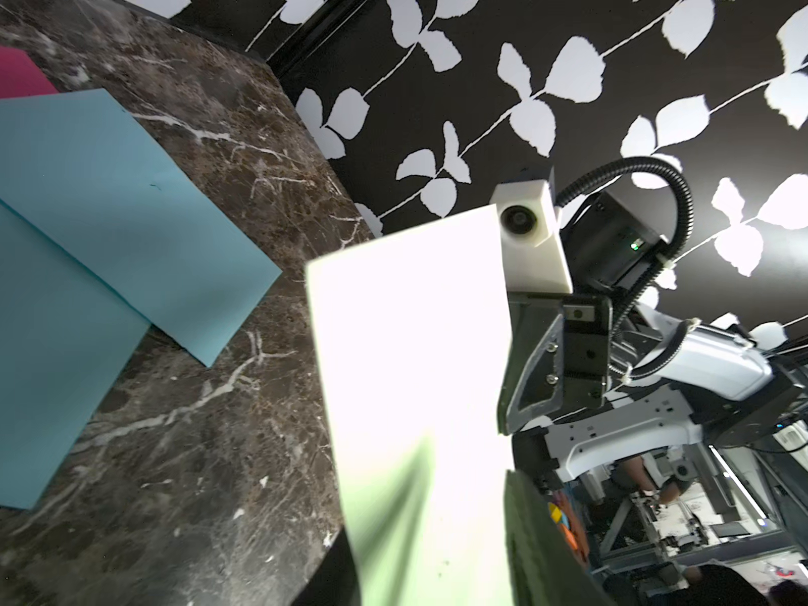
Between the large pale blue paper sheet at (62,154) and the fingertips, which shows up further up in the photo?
the large pale blue paper sheet at (62,154)
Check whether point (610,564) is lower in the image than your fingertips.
yes
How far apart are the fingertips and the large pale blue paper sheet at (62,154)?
358 mm
